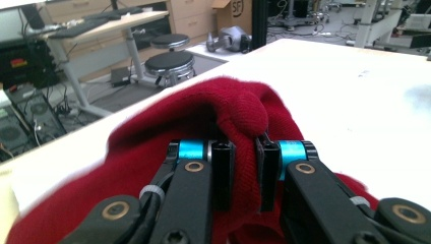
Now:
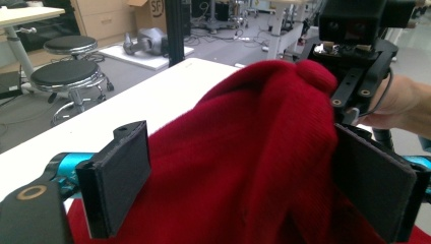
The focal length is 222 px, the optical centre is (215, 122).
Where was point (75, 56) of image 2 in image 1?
[172, 50]
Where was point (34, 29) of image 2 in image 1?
[143, 31]
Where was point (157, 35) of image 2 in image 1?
[237, 32]
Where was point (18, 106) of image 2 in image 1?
[128, 92]
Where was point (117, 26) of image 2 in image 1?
[201, 28]
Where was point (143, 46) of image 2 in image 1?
[224, 43]
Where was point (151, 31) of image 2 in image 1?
[232, 29]
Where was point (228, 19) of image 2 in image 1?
[306, 16]
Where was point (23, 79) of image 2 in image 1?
[131, 72]
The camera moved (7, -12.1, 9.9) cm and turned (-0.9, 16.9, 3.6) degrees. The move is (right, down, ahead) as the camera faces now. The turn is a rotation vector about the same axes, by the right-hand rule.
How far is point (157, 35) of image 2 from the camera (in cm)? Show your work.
Same point in image 1: (237, 32)
Lens distortion: small
With the camera's turn undone = (237, 32) rotated by (0.9, -16.9, -3.6) degrees = (165, 27)
Disparity in x = 165 - 157 = 8 px, too small to triangulate
Depth by eye ~ 229.8 cm
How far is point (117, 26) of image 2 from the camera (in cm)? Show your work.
Same point in image 1: (201, 28)
Lens distortion: small
With the camera's turn undone = (201, 28) rotated by (0.9, -16.9, -3.6) degrees = (125, 20)
Disparity in x = 125 - 117 = 8 px, too small to triangulate
Depth by eye ~ 273.5 cm
